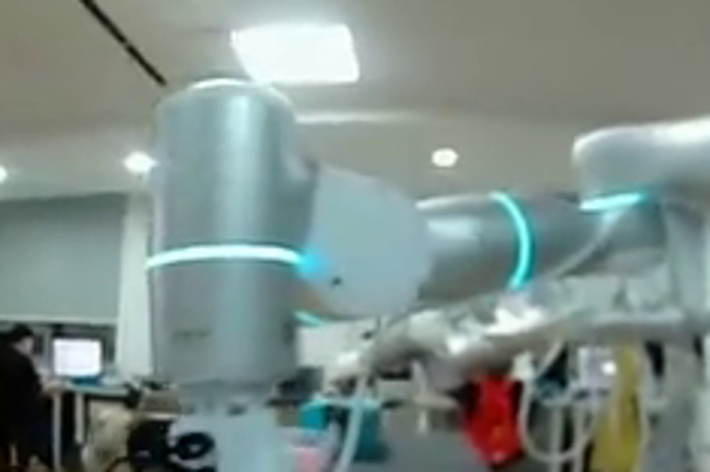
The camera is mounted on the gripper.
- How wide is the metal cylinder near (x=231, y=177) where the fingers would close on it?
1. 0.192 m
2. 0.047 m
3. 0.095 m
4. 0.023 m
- 3
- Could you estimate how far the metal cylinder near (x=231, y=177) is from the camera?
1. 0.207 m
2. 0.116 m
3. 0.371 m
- 3
